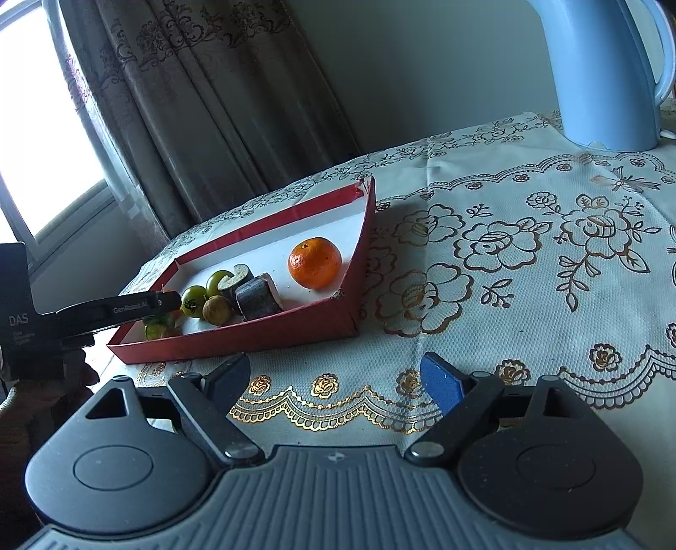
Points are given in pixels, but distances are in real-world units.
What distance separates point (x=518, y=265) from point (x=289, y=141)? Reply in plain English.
Somewhere around 107.0 cm.

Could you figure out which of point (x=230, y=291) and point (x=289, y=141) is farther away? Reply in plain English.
Farther: point (x=289, y=141)

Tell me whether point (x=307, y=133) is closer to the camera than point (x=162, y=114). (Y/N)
N

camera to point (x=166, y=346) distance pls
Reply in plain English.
That's 25.1 cm.

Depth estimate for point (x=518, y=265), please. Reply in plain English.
Its depth is about 18.6 cm.

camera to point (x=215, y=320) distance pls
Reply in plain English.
The camera is 27.8 cm from point (x=215, y=320).

